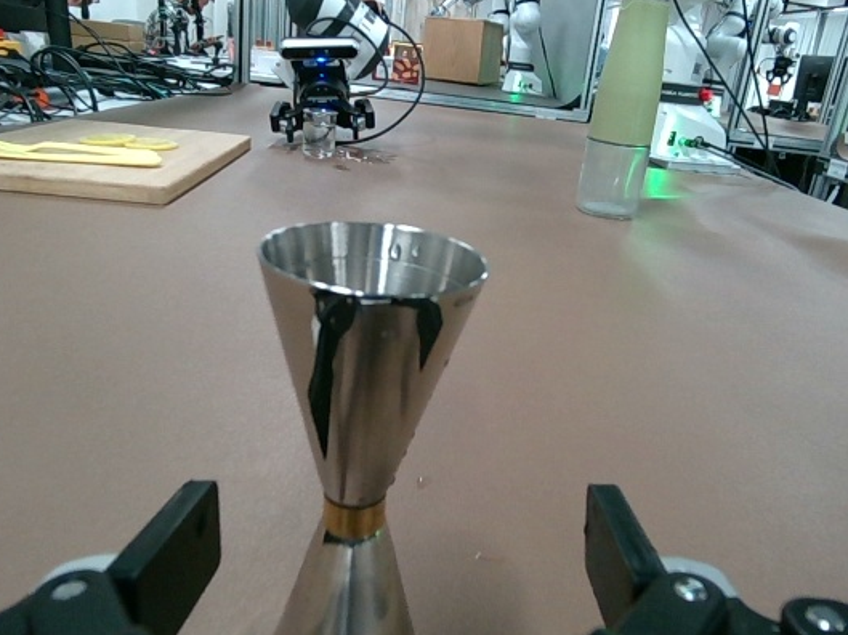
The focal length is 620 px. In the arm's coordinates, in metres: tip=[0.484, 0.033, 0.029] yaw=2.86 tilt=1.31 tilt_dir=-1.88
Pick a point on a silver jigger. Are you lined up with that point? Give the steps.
Silver jigger: at (372, 300)
Going straight down, the gripper lands at: (405, 494)
Offset right in the picture ≈ -0.010 m
Offset up in the picture ≈ -0.028 m (as if seen from straight overhead; perspective puts the point's pixel above the landing spot)
Picture right, in the arm's axes = (cos(yaw), sin(yaw)) = (cos(2.86), sin(2.86)) = (-0.961, 0.278)
Picture up, in the arm's axes = (-sin(yaw), cos(yaw)) = (-0.278, -0.961)
Move = offset right × picture right + offset up × picture up = -0.010 × (-0.961, 0.278) + (-0.028) × (-0.278, -0.961) = (0.017, 0.024) m
Target = tip + move = (0.484, 0.033) + (0.017, 0.024) = (0.501, 0.057) m
Distance to move = √(0.017² + 0.024²) = 0.029 m
Lined up (within 0.02 m)? 0.029 ≥ 0.02, so no
